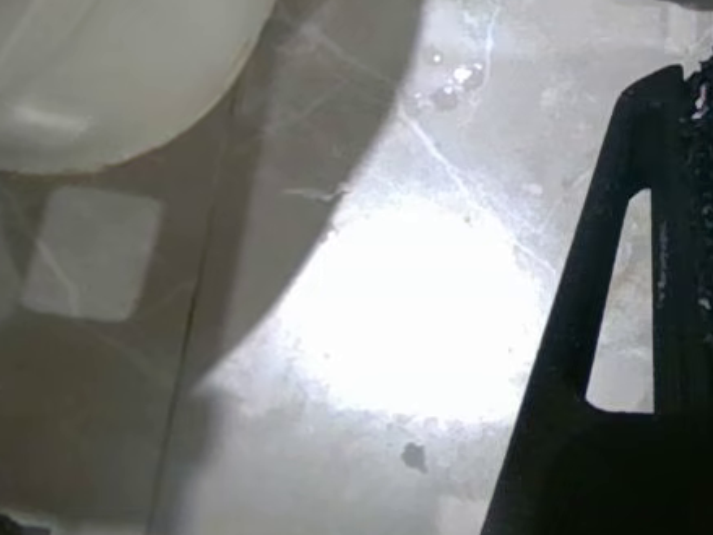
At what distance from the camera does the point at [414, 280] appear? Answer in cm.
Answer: 69.2
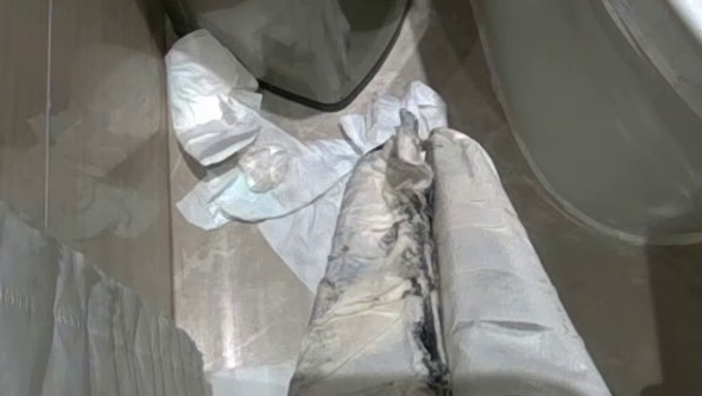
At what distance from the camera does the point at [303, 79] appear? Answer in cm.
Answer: 71.3
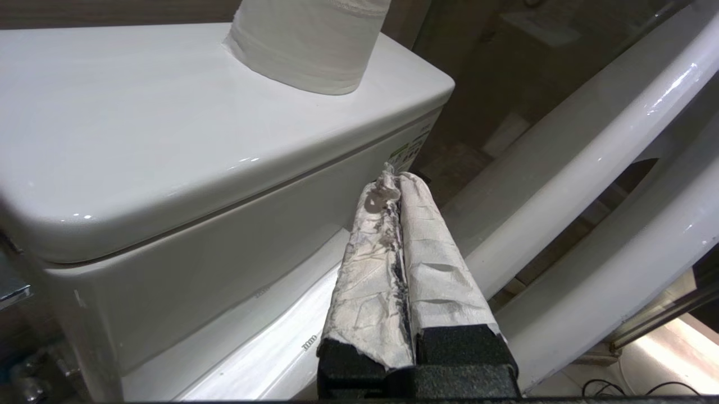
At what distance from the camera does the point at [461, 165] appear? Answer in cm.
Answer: 82.3
